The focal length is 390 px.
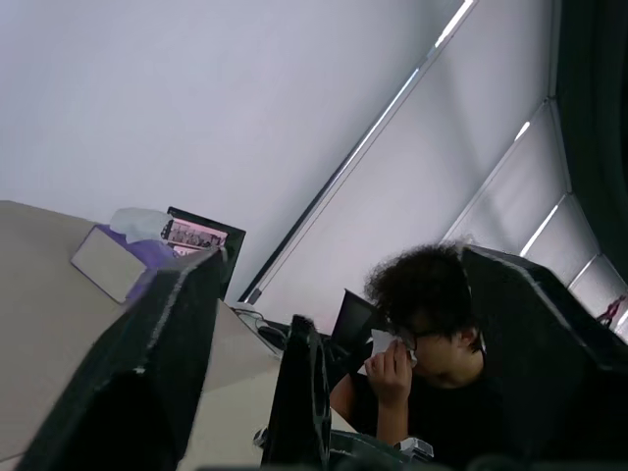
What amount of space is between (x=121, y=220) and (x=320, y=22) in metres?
0.683

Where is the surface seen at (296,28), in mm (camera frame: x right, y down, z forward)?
(-34, -465, 892)

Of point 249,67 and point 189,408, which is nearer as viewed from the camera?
point 189,408

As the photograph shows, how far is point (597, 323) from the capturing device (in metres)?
0.066

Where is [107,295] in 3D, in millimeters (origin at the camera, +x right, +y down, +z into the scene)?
(-265, 84, 502)

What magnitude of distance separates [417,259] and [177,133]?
0.573 meters

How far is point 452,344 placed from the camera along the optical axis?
32.79 inches

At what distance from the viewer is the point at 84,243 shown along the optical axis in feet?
1.678

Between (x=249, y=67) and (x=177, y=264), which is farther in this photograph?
(x=249, y=67)

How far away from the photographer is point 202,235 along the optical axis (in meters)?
0.775

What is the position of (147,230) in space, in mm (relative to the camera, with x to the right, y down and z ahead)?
(-238, -2, 564)

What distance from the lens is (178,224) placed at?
2.258 ft

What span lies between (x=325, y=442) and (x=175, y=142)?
81.9cm

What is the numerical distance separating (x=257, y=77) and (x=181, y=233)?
41.6 cm

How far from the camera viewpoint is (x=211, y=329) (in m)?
0.090

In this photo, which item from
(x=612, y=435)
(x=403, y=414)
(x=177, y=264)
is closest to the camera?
(x=612, y=435)

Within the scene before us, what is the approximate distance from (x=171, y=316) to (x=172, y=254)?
1.884 ft

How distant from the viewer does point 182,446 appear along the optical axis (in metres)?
0.070

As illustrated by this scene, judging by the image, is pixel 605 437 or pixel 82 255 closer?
pixel 605 437

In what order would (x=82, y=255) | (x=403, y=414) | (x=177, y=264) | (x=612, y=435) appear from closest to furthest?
(x=612, y=435) → (x=177, y=264) → (x=82, y=255) → (x=403, y=414)

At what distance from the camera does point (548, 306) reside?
68mm

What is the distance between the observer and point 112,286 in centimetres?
50.2
